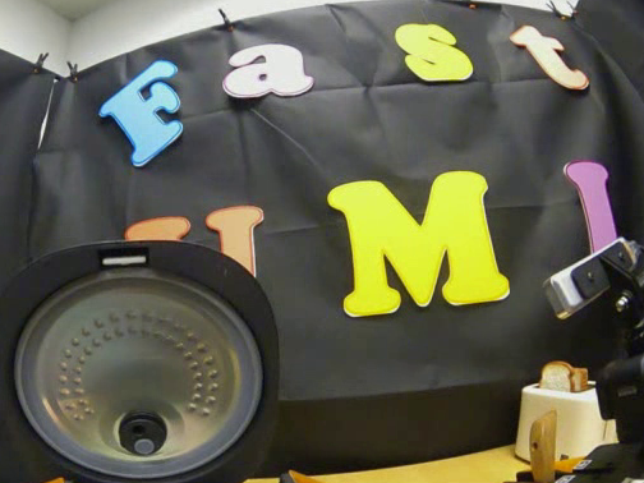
Need depth of the point at [413, 294] from the camera. Answer in a sentence. Along the camera's viewing axis, the point at [413, 294] is 750 mm out.
The point at [495, 323] closer than the point at [60, 222]? yes
What distance is the point at [435, 55] from the camera at? Answer in a sentence. Seen from the camera, the point at [435, 55] lies at a depth of 883 mm.
Under 500 mm from the camera, the point at [367, 330]? no
How far back from the lens is the point at [302, 454]? Answer in a sentence. Seen from the camera, the point at [302, 454] lies at a depth of 670 mm.
How far off is the point at [285, 417] from whoever took this picture? Answer in a sentence. The z-distance from the camera to the point at [285, 417] is 678 mm.
